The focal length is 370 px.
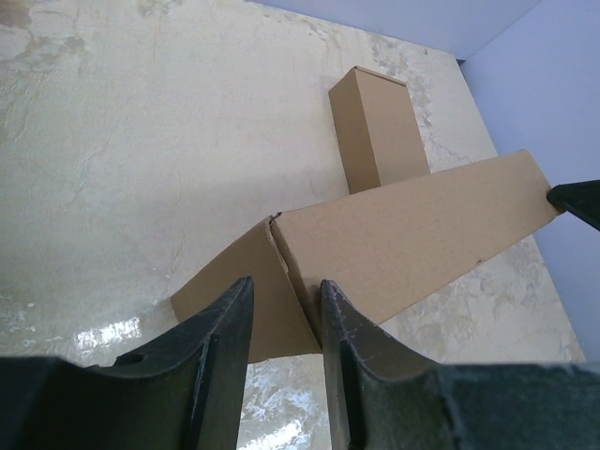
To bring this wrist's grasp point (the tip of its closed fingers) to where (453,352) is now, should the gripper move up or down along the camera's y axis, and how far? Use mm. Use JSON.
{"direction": "down", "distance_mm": 127}

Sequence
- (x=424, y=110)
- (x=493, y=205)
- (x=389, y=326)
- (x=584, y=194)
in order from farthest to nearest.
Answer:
(x=424, y=110) > (x=389, y=326) > (x=584, y=194) > (x=493, y=205)

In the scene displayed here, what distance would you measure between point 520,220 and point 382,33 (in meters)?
0.472

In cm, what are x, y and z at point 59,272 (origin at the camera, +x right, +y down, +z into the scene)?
(-17.7, 3.2, 26.0)

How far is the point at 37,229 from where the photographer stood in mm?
261

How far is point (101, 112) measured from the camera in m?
0.314

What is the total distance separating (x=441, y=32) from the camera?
0.645 metres

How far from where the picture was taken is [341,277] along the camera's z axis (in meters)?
0.156

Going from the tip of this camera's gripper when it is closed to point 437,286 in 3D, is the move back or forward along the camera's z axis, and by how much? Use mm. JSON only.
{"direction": "forward", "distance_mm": 36}

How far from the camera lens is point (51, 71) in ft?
0.992

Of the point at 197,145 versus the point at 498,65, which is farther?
the point at 498,65

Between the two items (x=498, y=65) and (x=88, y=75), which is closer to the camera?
(x=88, y=75)

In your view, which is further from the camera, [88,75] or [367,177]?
[367,177]

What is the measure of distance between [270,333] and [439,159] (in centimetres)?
47.7

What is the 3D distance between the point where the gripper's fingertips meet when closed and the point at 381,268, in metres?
0.047

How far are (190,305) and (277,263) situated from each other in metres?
0.125

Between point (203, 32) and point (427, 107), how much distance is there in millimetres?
369

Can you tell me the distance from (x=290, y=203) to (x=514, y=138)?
53.8 cm

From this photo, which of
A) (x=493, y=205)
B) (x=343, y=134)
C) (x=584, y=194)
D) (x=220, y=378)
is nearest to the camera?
(x=220, y=378)

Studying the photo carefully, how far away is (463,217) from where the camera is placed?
0.216 meters

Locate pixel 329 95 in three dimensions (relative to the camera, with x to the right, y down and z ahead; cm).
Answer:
(3.1, -17.3, 47.6)

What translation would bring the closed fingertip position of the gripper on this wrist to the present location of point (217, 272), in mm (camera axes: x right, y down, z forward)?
(-41, 0, 52)

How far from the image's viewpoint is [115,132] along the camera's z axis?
31.4cm

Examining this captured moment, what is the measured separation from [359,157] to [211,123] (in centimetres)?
16.9

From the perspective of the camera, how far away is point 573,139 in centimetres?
61.9

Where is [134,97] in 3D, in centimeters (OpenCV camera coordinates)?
(-15.8, -12.1, 33.4)

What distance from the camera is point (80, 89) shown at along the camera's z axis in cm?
31.0
